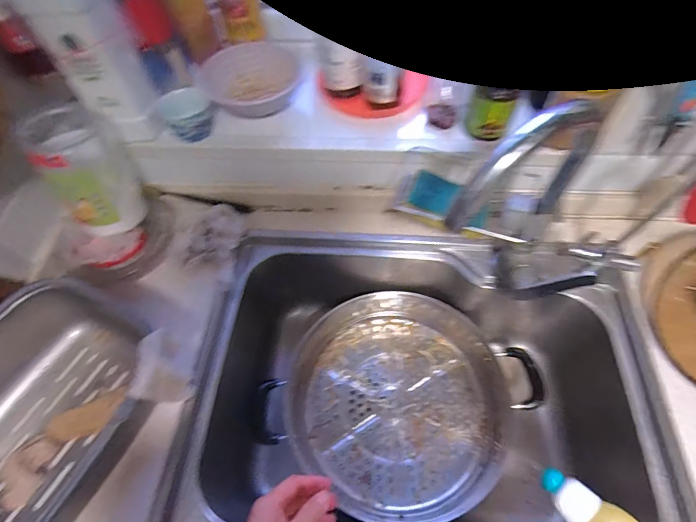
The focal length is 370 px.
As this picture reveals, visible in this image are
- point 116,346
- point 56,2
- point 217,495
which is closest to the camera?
point 56,2

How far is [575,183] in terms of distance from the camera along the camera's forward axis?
59.7cm

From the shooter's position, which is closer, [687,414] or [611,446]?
[687,414]

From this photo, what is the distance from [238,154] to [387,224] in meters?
0.267

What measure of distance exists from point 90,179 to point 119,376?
286mm

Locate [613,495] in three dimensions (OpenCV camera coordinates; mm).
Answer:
(387, 343, 545)

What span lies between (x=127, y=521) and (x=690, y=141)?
0.879m

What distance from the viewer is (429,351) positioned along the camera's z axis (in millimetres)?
732

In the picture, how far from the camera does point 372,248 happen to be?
0.649 meters

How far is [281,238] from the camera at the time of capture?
63.4cm

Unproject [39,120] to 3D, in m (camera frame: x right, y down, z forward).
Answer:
(-0.443, -0.202, 0.535)

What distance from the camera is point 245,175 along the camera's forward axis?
0.620 metres

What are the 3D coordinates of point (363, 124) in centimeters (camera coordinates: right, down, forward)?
(2.5, -22.7, 61.8)

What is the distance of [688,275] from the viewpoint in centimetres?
55.4

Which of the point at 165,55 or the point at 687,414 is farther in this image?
the point at 165,55

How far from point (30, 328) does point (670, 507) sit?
0.814m

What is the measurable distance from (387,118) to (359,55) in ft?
0.333

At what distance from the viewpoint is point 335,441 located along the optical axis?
659 mm

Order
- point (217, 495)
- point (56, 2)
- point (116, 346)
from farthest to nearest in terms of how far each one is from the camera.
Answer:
point (217, 495) → point (116, 346) → point (56, 2)

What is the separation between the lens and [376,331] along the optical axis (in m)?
0.760

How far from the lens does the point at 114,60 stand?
0.502m

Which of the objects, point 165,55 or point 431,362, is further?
point 431,362

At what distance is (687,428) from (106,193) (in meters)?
0.843
